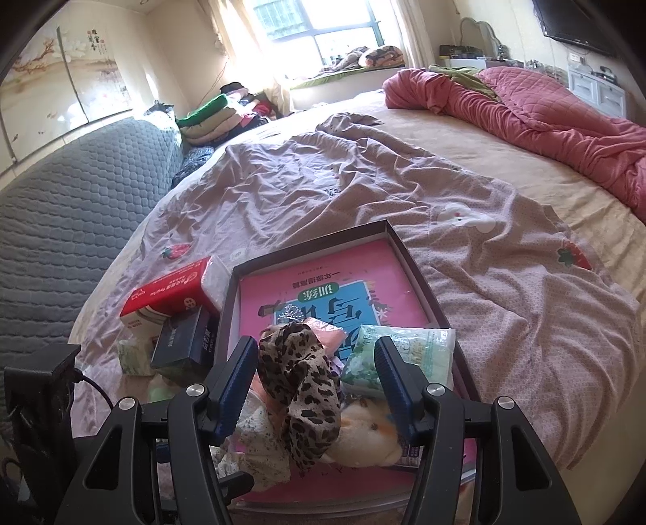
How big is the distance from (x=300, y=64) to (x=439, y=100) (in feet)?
9.331

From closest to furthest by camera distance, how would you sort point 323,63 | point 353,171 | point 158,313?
1. point 158,313
2. point 353,171
3. point 323,63

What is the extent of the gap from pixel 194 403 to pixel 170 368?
0.686 feet

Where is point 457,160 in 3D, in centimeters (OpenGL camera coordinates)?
(31.4, 26.3, -45.5)

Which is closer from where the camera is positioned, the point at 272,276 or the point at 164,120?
the point at 272,276

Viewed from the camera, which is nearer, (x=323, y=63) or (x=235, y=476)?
(x=235, y=476)

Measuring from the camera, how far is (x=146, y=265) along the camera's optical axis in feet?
1.737

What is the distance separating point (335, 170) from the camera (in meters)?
0.552

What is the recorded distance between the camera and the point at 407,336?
0.167 m

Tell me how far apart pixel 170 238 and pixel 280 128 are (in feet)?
3.238

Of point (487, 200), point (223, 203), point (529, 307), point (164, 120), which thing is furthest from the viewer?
point (164, 120)

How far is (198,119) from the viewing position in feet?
4.776

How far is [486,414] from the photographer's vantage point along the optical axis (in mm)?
62

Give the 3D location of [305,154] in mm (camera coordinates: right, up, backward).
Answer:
(-39, 380, -708)

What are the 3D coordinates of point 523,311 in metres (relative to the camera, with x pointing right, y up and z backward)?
(0.211, -0.035, -0.191)

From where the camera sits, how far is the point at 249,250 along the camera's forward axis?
0.427 metres

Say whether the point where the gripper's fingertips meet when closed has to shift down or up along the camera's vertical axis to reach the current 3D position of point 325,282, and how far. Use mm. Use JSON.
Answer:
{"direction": "up", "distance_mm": 30}

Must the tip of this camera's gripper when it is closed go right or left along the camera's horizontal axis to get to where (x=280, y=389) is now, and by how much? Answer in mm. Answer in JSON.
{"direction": "left", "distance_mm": 24}

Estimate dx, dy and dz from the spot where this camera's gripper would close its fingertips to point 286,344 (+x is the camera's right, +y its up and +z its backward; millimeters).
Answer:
(-19, -1, -7)

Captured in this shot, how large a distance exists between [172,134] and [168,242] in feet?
4.393

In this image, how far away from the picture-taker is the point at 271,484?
0.434ft

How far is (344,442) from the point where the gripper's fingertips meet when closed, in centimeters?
7.2

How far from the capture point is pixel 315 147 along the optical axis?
0.707 metres

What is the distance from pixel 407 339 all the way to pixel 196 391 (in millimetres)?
139

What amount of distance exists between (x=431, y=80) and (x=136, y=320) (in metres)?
1.105

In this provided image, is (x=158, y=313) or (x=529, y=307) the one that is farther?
(x=158, y=313)

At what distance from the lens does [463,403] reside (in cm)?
6.9
